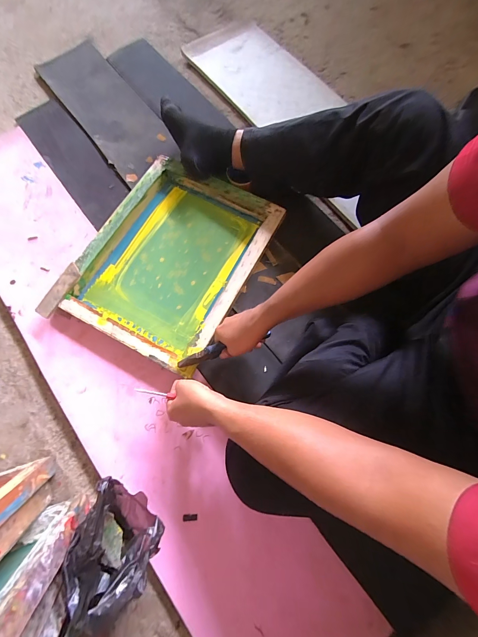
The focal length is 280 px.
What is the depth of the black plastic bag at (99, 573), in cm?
45.0
